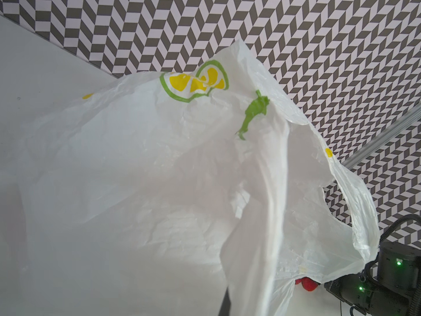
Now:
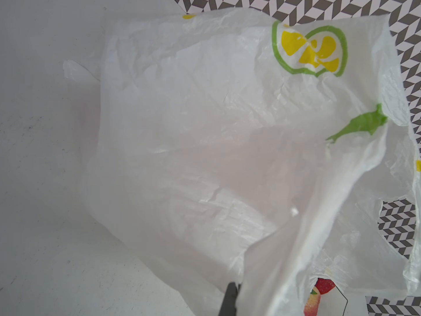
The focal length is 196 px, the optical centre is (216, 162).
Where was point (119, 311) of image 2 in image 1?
out of view
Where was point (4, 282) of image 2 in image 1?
out of view
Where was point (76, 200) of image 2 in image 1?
[15, 296]
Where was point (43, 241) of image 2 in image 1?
out of view
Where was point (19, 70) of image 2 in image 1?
out of view
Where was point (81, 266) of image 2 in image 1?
out of view
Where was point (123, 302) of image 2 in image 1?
out of view
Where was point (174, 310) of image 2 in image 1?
out of view
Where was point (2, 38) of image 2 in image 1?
out of view
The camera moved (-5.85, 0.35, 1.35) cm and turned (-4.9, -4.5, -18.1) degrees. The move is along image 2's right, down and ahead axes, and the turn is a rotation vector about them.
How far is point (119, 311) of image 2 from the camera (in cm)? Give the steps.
In image 1: out of view, so can't triangulate
Depth by eye ≈ 18.1 cm
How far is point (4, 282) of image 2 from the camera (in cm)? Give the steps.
In image 1: out of view, so can't triangulate
Depth by eye ≈ 14.0 cm
